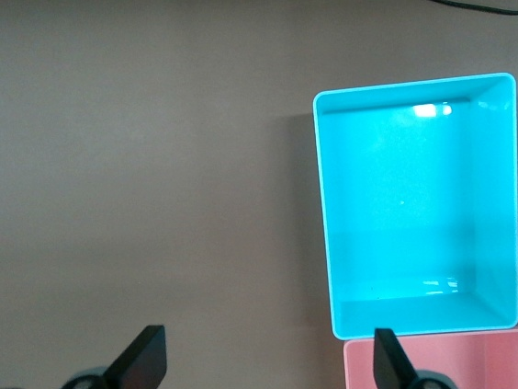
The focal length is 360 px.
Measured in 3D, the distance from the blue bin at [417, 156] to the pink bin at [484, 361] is 34.7 cm.
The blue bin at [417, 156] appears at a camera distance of 53.4 cm.
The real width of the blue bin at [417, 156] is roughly 25.7 cm.
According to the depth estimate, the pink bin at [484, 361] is 56.6 cm from the camera.
